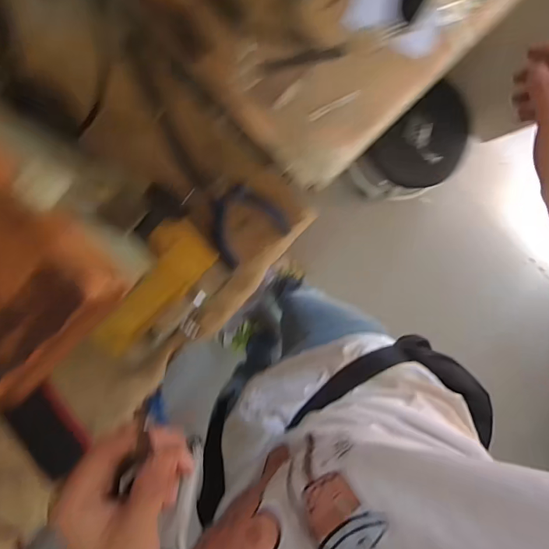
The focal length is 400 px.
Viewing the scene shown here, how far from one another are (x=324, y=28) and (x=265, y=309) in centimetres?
97.5

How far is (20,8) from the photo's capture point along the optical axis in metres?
0.47

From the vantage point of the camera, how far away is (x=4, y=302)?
8.53 inches

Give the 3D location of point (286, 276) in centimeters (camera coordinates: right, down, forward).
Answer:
(3.6, 0.6, 119.5)

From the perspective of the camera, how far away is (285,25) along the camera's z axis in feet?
1.22

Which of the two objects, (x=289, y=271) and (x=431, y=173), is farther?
(x=289, y=271)

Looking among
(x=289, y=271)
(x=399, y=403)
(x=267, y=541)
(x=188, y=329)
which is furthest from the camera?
(x=289, y=271)

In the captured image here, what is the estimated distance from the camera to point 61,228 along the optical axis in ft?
0.73

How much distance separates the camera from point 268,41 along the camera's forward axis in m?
0.37

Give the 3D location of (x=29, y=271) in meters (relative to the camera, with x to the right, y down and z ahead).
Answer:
(-0.132, -0.002, 0.216)

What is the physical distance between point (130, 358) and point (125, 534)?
296mm

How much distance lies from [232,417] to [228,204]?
25.7 cm

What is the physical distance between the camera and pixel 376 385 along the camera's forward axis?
0.39 m

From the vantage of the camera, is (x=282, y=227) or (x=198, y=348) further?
(x=198, y=348)

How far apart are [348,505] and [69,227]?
0.21 meters

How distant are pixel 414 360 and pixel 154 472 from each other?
31.6cm

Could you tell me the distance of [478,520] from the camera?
7.03 inches

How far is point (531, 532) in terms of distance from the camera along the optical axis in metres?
0.17

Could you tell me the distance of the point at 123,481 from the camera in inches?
8.54

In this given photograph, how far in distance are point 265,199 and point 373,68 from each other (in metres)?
0.20

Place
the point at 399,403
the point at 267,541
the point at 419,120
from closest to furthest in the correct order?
1. the point at 267,541
2. the point at 399,403
3. the point at 419,120

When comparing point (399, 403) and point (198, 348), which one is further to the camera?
point (198, 348)

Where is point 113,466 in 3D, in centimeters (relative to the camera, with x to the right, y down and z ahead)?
(-8.6, 10.3, 21.5)
